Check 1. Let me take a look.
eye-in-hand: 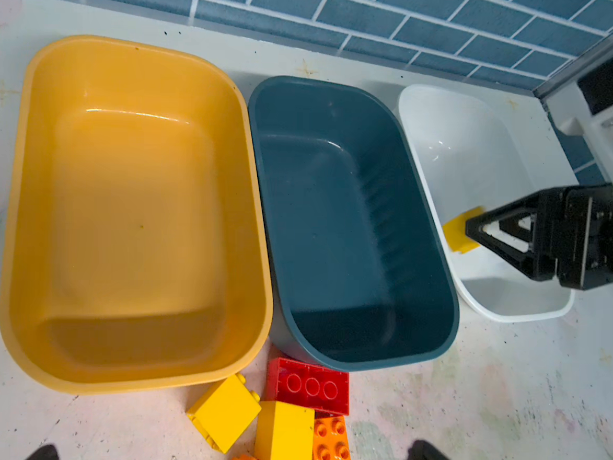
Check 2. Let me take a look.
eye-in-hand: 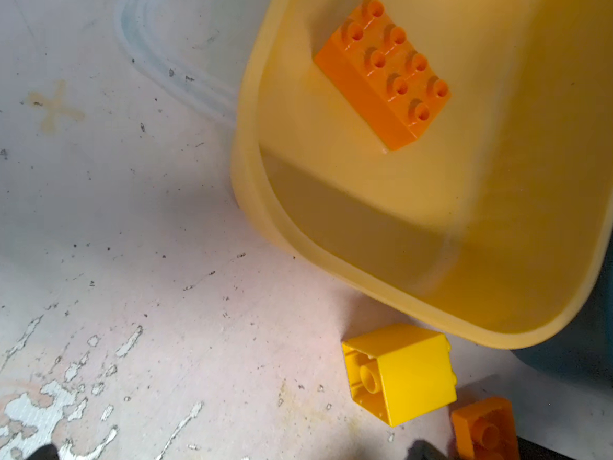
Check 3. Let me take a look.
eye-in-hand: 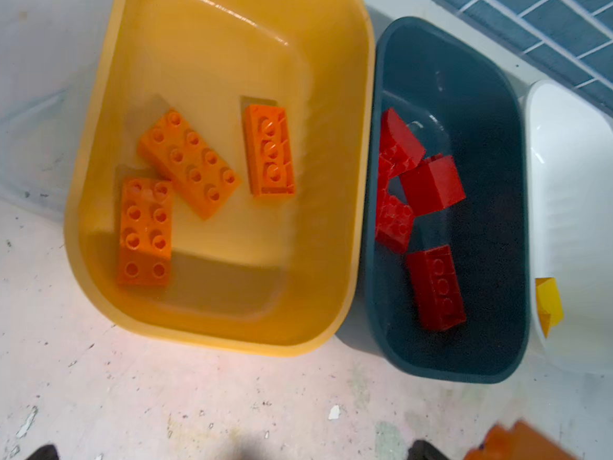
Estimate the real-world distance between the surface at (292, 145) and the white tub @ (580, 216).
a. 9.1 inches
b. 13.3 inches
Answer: b.
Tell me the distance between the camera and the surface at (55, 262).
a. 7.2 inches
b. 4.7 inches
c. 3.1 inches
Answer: a.
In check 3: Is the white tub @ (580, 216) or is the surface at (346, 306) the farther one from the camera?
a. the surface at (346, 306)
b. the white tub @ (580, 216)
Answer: b.
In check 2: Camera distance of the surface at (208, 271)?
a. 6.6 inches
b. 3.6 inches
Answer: a.
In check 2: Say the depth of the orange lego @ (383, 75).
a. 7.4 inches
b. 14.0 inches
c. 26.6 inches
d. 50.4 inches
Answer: a.
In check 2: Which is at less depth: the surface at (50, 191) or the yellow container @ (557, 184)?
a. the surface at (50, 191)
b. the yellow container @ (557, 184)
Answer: a.
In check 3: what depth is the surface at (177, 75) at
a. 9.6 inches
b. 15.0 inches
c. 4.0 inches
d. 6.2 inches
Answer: a.
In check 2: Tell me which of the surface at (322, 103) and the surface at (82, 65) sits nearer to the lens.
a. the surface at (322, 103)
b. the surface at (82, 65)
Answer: b.
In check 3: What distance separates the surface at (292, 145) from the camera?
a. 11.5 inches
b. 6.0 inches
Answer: a.
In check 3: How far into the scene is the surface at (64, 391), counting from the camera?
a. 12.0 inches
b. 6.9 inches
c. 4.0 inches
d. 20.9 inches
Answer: b.
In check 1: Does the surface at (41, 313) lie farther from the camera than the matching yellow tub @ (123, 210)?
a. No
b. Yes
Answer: a.
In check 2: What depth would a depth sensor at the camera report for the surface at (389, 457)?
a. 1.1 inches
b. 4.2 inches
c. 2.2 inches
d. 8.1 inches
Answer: d.
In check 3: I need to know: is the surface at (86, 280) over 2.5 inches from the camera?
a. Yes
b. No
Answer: a.
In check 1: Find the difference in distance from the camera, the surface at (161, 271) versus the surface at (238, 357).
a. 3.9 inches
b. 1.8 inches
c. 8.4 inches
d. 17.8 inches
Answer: b.
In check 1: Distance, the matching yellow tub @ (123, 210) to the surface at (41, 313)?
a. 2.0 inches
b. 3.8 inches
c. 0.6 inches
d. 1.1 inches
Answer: b.
